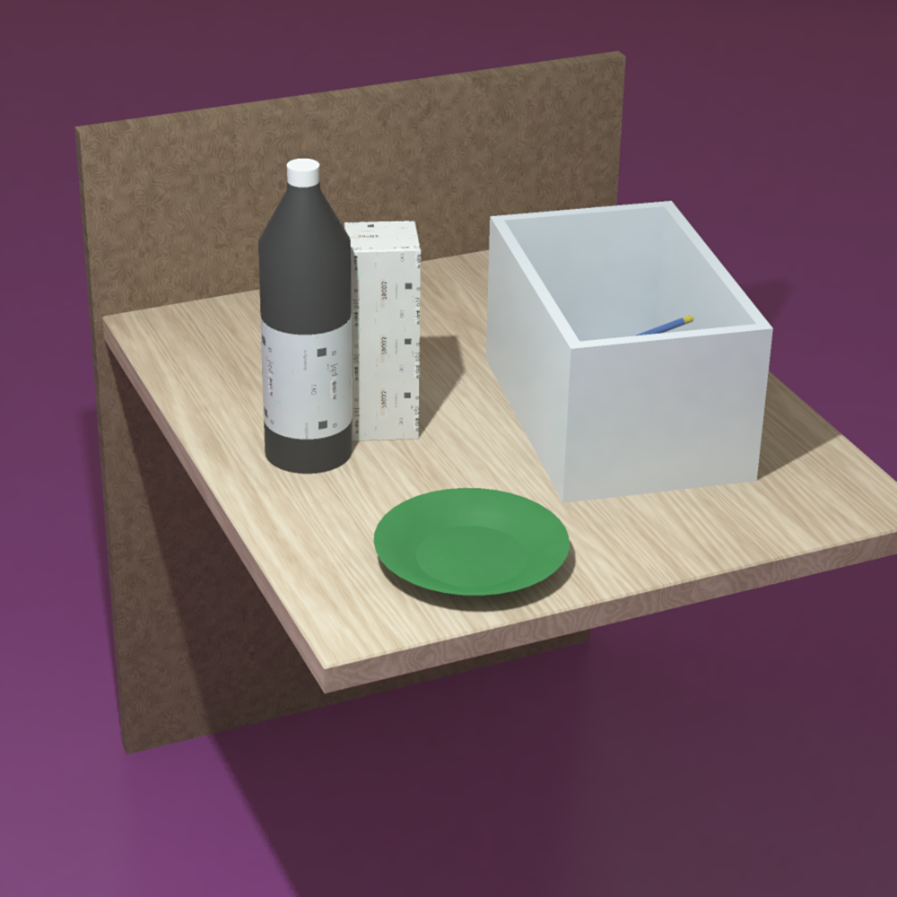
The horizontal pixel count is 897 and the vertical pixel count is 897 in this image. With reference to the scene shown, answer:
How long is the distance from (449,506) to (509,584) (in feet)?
0.444

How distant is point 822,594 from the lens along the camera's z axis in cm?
305.6

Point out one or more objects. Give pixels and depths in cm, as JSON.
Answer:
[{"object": "plate", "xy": [471, 541], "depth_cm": 201.6}]

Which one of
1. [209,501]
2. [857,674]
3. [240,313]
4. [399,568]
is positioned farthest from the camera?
[857,674]

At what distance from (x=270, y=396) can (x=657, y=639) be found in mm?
1024

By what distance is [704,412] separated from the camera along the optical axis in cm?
207.0

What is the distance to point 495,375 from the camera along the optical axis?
7.541 feet

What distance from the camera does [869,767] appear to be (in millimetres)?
2724

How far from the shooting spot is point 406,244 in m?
2.086

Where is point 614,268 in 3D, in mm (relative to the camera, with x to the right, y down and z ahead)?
(178, -193, 2301)

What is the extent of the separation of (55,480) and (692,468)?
1.453 meters

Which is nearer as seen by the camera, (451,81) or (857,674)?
(451,81)

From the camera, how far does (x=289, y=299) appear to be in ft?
6.647

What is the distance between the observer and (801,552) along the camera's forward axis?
2018 mm

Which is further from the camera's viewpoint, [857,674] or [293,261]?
[857,674]

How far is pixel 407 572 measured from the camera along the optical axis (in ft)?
6.396

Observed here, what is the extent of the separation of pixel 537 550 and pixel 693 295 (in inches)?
14.76

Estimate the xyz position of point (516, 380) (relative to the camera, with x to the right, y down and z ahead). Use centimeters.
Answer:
(7.0, -7.0, 221.3)
